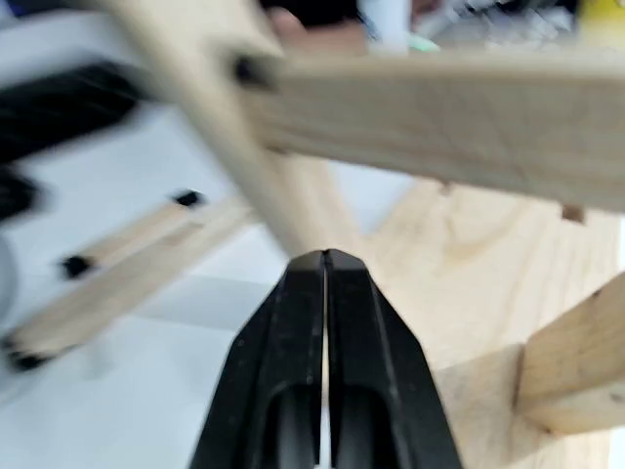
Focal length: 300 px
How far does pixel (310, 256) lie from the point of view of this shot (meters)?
0.084 m

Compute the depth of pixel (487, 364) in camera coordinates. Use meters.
0.148 m

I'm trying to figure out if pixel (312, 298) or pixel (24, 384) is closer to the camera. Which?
pixel (312, 298)

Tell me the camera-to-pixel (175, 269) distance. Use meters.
0.232 m

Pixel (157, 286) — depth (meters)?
0.225 m

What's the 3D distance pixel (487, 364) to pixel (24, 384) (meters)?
0.269 m

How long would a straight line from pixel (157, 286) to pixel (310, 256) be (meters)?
0.186 m

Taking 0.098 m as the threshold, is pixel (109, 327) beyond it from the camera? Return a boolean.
true

